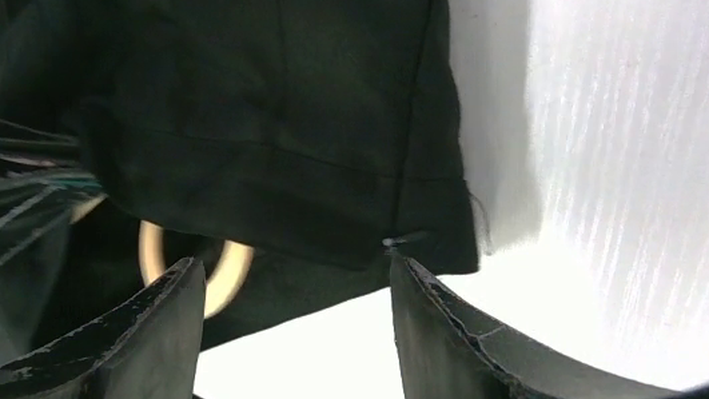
Question: how far in front of the tool tip is the plain black garment seen at (x=199, y=22), along the approach
(in meters)
Answer: 0.122

Question: The plain black garment seen at (x=199, y=22), left of the hand or right of it?
Answer: left

